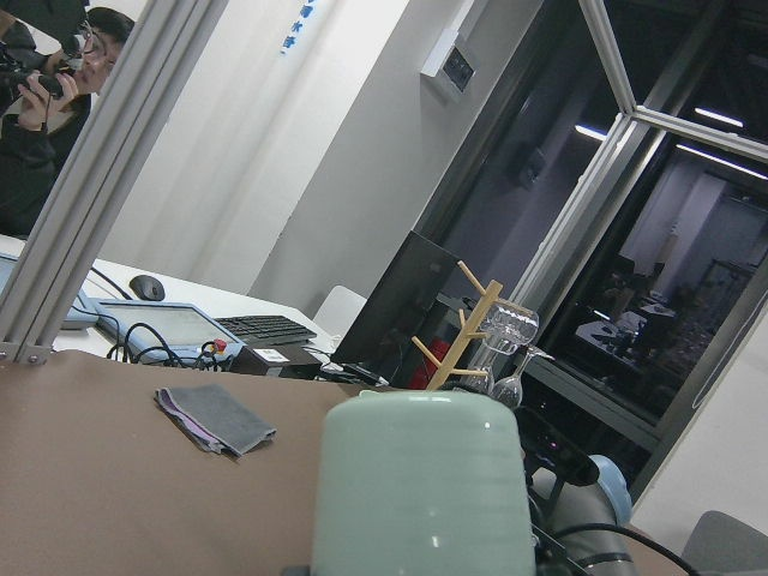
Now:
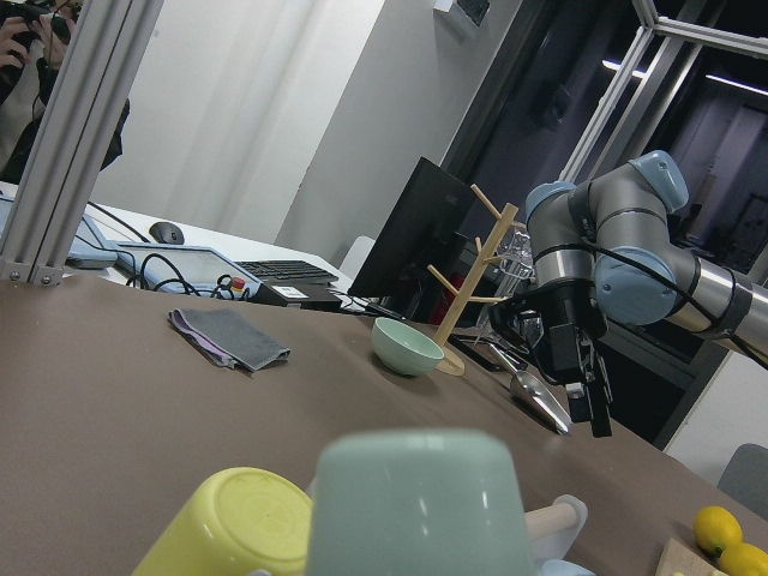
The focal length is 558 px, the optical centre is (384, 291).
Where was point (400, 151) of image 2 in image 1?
[380, 204]
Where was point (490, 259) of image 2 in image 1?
[473, 335]
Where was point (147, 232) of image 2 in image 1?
[127, 286]
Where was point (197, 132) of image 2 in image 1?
[179, 175]
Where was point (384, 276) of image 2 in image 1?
[367, 342]
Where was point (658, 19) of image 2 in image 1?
[636, 108]
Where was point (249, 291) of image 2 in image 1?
[231, 356]
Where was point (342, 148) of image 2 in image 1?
[324, 199]
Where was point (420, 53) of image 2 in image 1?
[404, 113]
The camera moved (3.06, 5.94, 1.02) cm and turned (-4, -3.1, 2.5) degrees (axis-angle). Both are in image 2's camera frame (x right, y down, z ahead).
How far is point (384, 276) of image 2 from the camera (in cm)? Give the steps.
In image 1: (367, 342)
Lens distortion: small
Without the rotation = (367, 342) rotated by (4, 3.1, -2.5) degrees = (399, 303)
Shift in y = 303 − 276 = 27 px
Pixels from centre = 303 − 291 = 12 px
Depth = (focal length × move down − pixels from centre × move ahead) ÷ shift = (558 × 5.94 − 12 × 1.02) ÷ 27 = (3314.52 − 12.24) ÷ 27 = 3302.28 ÷ 27 = 122.3 cm
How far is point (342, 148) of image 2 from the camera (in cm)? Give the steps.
In image 1: (324, 199)
Lens distortion: small
Without the rotation = (324, 199) rotated by (4, 3.1, -2.5) degrees = (349, 161)
Shift in y = 161 − 148 = 13 px
Pixels from centre = 161 − 291 = -130 px
Depth = (focal length × move down − pixels from centre × move ahead) ÷ shift = (558 × 5.94 − (-130) × 1.02) ÷ 13 = (3314.52 − (-132.6)) ÷ 13 = 3447.12 ÷ 13 = 265.2 cm
